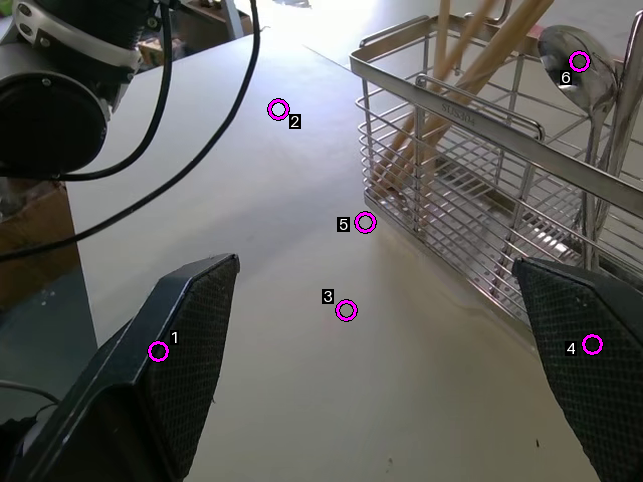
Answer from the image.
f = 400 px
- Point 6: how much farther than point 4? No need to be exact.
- 11 centimeters.
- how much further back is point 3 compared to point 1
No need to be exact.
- 23 centimeters.
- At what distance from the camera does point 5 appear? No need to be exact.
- 35 centimeters.
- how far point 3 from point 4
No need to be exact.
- 22 centimeters.
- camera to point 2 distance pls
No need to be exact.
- 50 centimeters.
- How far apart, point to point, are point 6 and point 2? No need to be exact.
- 38 centimeters.
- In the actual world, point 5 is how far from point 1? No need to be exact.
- 30 centimeters.
